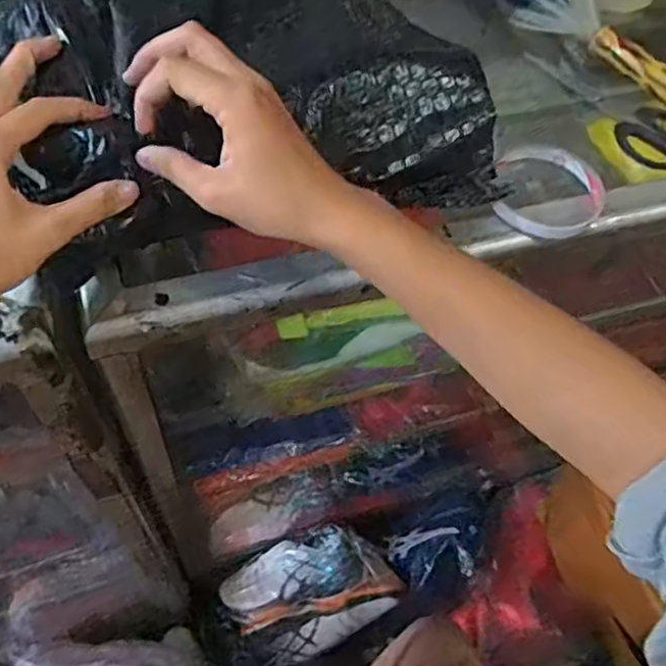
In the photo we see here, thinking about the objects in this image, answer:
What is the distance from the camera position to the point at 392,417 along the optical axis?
1154 mm

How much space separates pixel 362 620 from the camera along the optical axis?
1031 millimetres

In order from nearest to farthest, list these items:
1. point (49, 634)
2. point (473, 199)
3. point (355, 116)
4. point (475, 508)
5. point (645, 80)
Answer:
point (355, 116) → point (473, 199) → point (645, 80) → point (49, 634) → point (475, 508)

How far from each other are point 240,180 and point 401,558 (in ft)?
2.99

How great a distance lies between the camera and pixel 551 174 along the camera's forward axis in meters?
0.49

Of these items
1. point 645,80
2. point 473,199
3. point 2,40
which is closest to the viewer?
point 2,40

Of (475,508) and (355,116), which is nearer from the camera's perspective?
(355,116)

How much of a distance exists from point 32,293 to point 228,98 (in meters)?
0.17

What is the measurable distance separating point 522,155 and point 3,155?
36.4cm

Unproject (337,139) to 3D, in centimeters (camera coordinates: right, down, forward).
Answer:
(0.1, -12.3, 41.4)

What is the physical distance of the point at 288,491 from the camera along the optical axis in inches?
42.74

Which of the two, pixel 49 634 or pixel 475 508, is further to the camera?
pixel 475 508

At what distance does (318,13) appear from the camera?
0.44 meters

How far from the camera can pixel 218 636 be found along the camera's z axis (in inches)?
43.84

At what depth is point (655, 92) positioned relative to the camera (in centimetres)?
54.9

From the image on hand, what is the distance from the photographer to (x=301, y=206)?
1.093 feet

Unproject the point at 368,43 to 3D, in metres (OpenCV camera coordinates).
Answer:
(0.021, -0.189, 0.429)

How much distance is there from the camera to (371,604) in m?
1.03

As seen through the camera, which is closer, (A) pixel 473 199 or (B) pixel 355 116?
(B) pixel 355 116

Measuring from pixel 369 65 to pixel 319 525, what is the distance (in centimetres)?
80.8

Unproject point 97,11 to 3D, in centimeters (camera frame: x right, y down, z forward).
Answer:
(-13.9, -18.8, 37.0)

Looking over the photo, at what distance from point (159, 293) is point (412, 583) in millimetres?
850

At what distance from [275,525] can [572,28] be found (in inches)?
32.78
